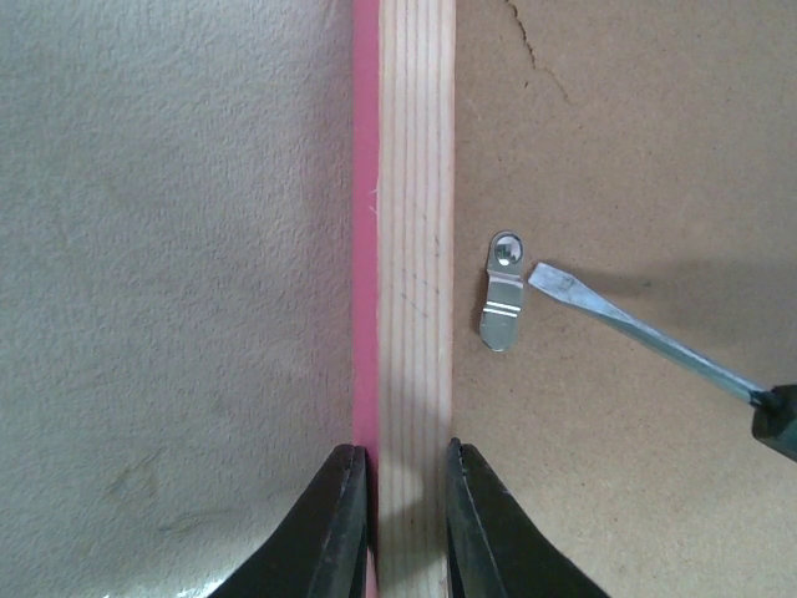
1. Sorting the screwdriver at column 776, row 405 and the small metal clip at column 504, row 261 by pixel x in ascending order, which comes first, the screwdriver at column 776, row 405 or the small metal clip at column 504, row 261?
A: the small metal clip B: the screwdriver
A
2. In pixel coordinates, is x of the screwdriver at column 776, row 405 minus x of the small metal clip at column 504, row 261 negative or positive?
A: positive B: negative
A
